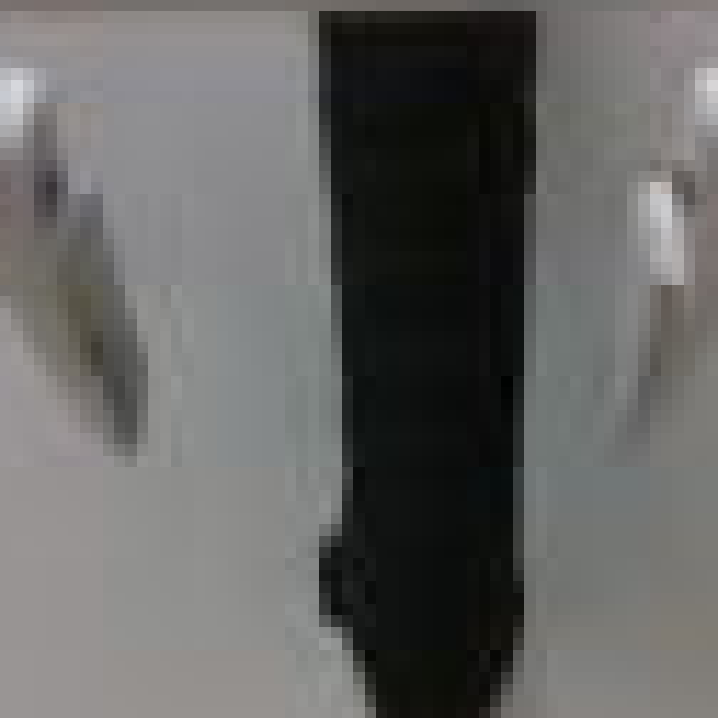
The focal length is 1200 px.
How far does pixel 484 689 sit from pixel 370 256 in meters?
0.074

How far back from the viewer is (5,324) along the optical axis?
26.4cm

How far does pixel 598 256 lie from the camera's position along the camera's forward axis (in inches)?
9.28

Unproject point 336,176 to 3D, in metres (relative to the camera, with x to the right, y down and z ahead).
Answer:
(-0.003, -0.027, 0.176)

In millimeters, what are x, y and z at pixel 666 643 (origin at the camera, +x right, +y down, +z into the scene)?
(70, 65, 268)

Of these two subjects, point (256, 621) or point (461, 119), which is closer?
point (461, 119)

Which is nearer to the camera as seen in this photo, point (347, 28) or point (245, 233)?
point (347, 28)

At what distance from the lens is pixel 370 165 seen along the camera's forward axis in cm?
17.3

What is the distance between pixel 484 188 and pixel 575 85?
0.063m

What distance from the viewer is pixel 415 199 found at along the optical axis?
0.566 feet

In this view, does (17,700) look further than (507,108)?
Yes

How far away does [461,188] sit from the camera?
17.2 centimetres

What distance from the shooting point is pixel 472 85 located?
167 millimetres

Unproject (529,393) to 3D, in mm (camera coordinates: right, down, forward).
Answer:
(36, 7, 251)

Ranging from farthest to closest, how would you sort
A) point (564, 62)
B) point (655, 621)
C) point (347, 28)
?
point (655, 621)
point (564, 62)
point (347, 28)

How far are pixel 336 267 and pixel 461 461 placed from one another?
36 mm

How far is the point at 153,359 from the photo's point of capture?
0.261 meters

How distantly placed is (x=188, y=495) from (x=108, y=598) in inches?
1.42

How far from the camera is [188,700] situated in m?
0.294

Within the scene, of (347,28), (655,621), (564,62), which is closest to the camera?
(347,28)

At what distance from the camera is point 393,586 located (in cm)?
19.1

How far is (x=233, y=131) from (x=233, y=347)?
4.6 centimetres

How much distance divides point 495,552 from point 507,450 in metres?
0.017
